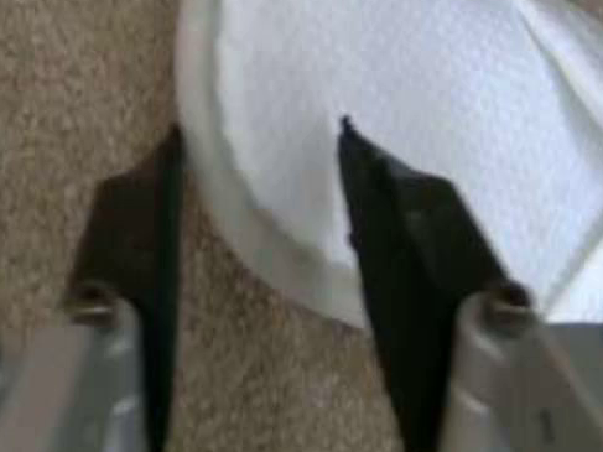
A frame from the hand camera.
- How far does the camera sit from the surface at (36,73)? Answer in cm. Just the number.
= 13.1
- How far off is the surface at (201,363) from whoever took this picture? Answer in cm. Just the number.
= 14.8
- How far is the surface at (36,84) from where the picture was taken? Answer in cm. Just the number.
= 13.1
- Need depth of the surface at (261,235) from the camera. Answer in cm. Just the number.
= 14.5
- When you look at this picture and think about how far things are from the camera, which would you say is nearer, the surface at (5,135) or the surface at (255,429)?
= surface at (5,135)
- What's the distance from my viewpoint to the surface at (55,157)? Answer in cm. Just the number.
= 13.3
